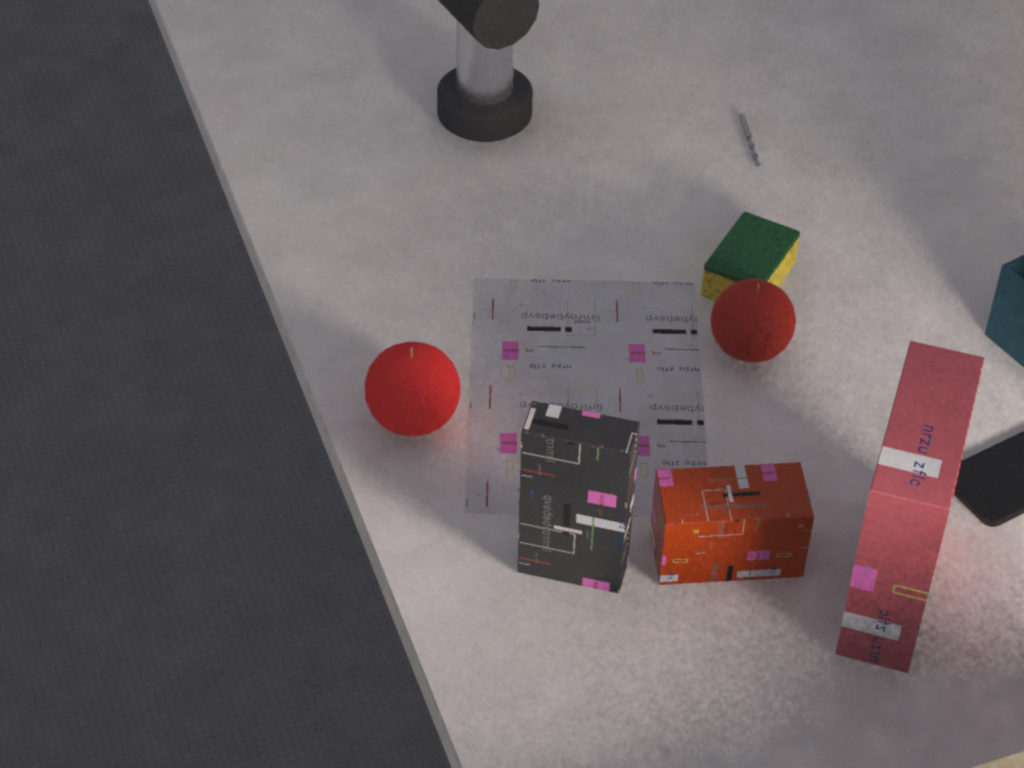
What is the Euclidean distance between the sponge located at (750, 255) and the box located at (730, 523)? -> 0.37 metres
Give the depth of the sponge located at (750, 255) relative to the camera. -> 1.90 metres
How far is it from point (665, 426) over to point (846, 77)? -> 0.56 metres
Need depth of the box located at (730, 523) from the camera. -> 1.62 metres
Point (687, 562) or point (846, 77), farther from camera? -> Point (846, 77)
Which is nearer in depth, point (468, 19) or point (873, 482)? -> Point (873, 482)
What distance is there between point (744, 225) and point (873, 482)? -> 0.50 metres
